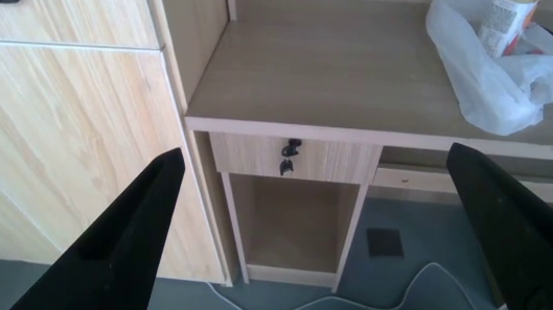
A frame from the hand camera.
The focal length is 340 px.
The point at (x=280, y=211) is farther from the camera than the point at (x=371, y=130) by 57.8 cm.
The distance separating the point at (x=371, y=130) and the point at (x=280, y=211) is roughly 63.3 cm.
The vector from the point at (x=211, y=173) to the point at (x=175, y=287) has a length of 55.2 cm.
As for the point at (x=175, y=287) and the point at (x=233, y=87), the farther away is the point at (x=175, y=287).
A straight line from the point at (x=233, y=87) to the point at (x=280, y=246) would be 58.8 cm long.
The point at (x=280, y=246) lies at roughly 102.7 cm from the camera.
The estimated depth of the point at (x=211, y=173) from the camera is 69.1 cm.
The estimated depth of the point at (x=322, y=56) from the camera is 66.7 cm.
